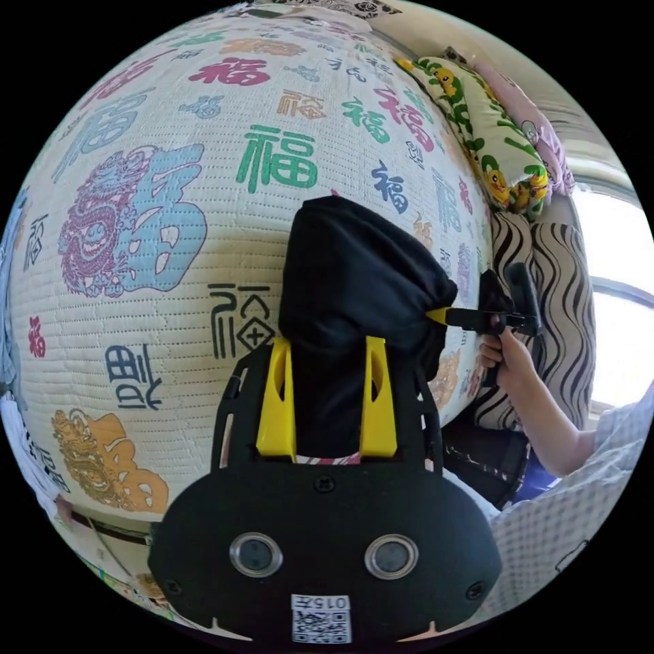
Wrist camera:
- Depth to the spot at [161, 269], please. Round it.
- 14 cm
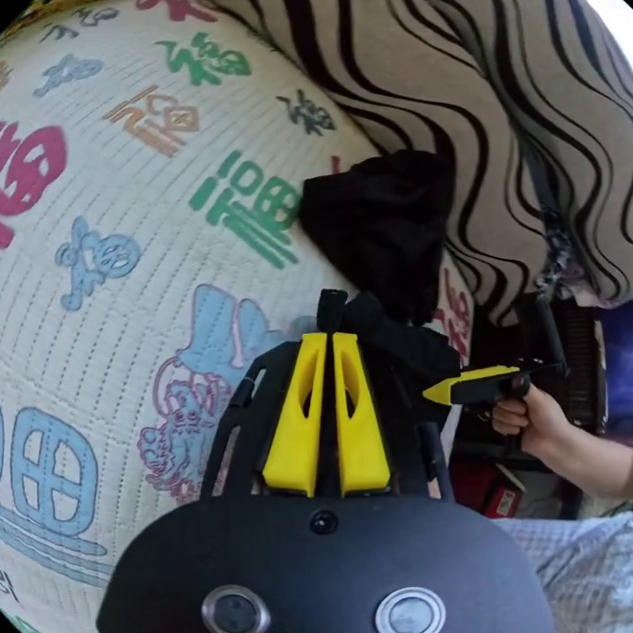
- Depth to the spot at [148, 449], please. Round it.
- 15 cm
